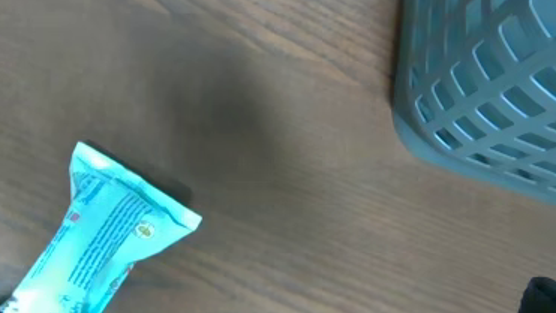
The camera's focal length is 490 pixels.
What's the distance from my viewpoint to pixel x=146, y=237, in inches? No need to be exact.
about 10 in

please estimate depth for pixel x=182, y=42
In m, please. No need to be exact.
about 0.35 m

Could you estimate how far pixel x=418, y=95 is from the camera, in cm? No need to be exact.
about 34 cm

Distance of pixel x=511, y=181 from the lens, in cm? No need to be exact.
about 37 cm

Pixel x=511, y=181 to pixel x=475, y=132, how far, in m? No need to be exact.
about 0.08 m

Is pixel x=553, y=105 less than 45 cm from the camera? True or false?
true

